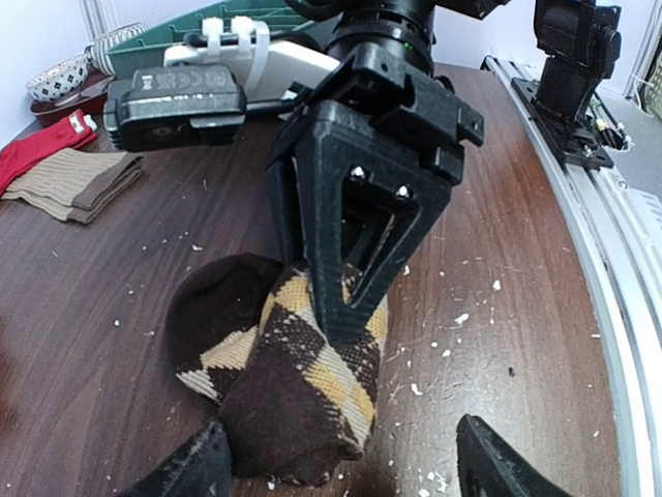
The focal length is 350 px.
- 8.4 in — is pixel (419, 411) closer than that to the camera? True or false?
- True.
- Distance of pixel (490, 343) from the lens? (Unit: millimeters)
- 159 mm.
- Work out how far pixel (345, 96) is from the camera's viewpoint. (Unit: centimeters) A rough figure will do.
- 12 cm.
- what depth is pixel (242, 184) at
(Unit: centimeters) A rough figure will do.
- 24 cm.
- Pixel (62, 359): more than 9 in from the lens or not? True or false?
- False.
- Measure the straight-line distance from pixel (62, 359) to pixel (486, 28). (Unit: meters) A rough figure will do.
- 0.65 m.
